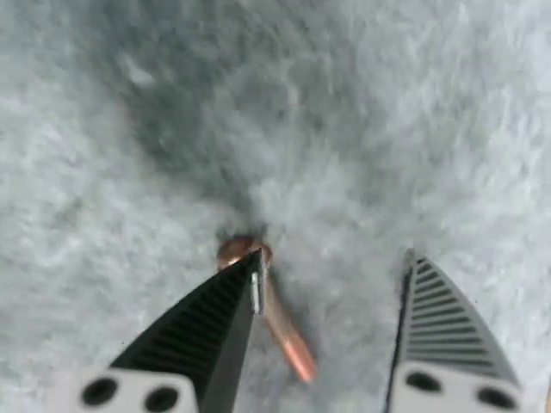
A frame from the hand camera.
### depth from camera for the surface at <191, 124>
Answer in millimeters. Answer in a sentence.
The camera is separated from the surface at <191, 124> by 125 mm.

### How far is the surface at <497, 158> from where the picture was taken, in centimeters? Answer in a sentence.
The distance between the lens and the surface at <497, 158> is 18.3 cm.

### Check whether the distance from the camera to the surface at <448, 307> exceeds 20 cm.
No.

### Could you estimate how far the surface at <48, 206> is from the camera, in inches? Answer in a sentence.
The surface at <48, 206> lies at roughly 4.5 in from the camera.

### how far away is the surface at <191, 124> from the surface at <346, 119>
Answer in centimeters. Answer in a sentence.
A string stretched from the surface at <346, 119> to the surface at <191, 124> would measure 5.8 cm.

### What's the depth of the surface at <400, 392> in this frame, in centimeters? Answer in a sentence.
The distance between the lens and the surface at <400, 392> is 7.2 cm.

